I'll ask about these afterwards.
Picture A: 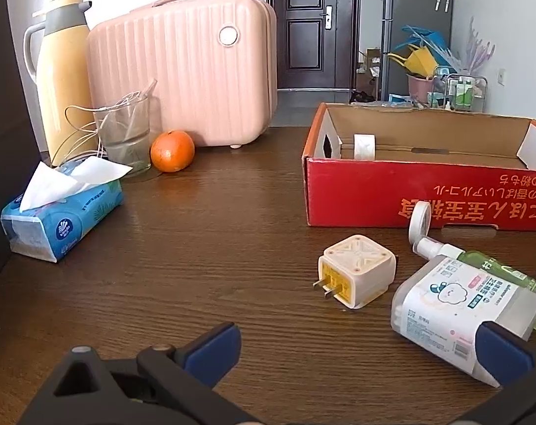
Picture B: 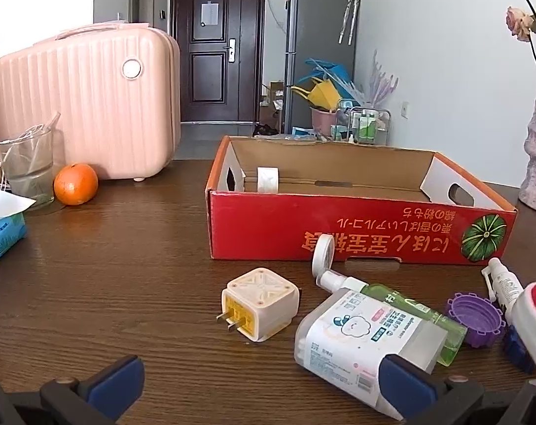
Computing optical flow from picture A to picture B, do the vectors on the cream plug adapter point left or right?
left
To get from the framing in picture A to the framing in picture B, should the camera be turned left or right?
right
